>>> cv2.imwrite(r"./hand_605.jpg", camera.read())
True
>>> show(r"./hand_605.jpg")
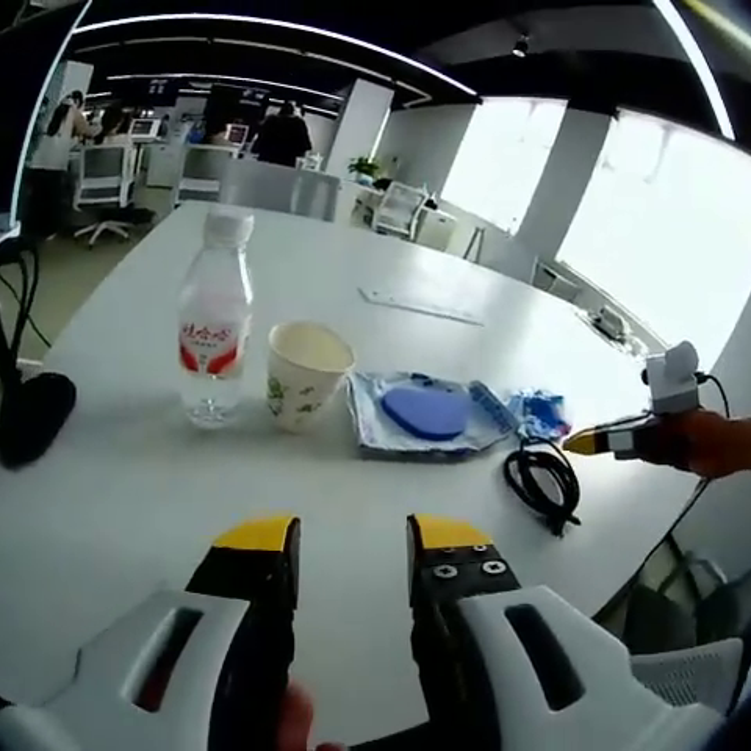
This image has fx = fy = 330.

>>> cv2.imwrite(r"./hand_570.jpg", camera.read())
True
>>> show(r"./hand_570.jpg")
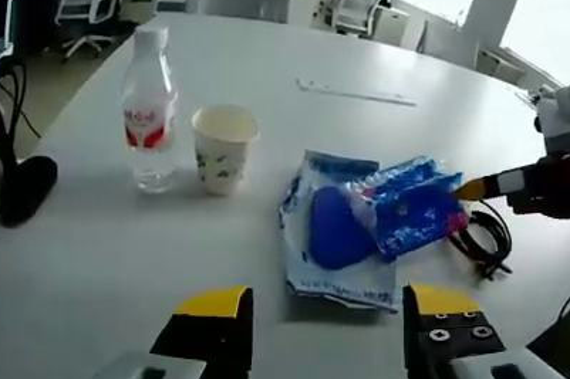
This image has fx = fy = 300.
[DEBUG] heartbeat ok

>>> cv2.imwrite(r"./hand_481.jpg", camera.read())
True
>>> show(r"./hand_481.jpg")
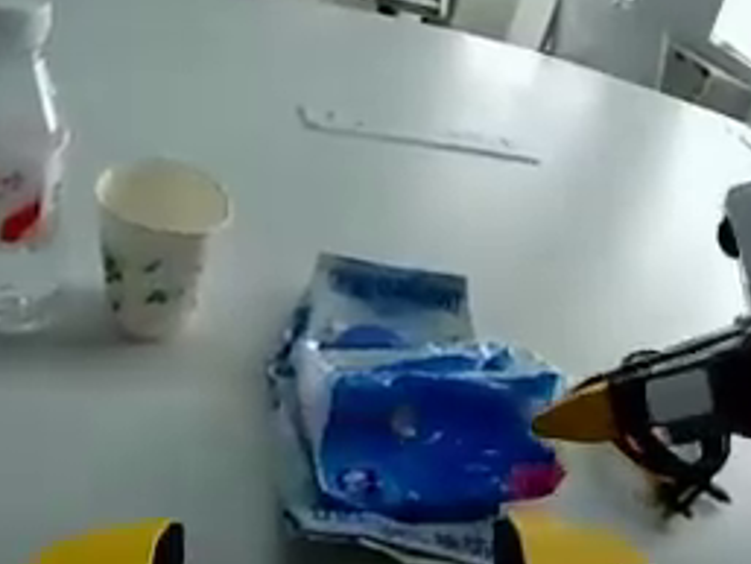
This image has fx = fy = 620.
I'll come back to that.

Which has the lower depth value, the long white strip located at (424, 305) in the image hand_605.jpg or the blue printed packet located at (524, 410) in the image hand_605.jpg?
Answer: the blue printed packet
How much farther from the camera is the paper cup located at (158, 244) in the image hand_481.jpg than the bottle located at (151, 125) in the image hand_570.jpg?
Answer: 0.048 metres
